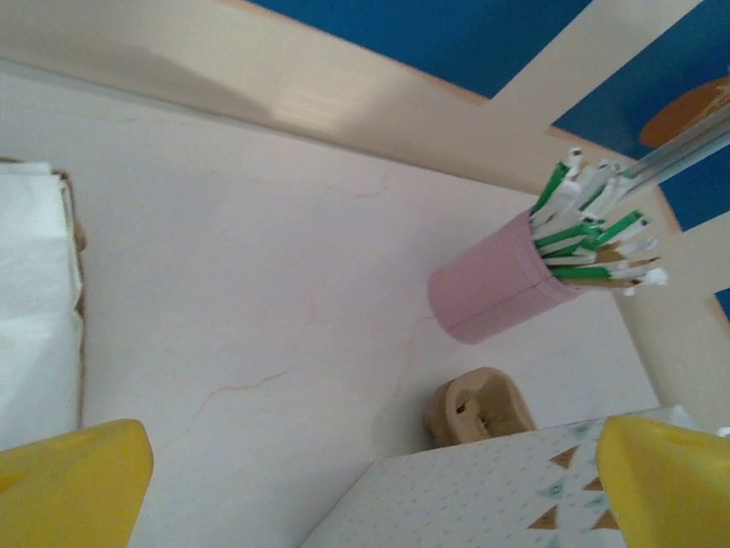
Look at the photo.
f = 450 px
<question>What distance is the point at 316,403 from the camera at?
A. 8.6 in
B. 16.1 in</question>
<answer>B</answer>
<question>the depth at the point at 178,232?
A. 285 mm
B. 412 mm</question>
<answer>B</answer>
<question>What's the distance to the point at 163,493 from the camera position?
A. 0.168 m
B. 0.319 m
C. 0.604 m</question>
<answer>B</answer>
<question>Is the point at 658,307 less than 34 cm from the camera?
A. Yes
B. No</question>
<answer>B</answer>
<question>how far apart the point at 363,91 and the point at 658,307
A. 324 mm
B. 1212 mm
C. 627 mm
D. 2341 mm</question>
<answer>C</answer>
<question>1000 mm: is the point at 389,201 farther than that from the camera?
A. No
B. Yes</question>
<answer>A</answer>
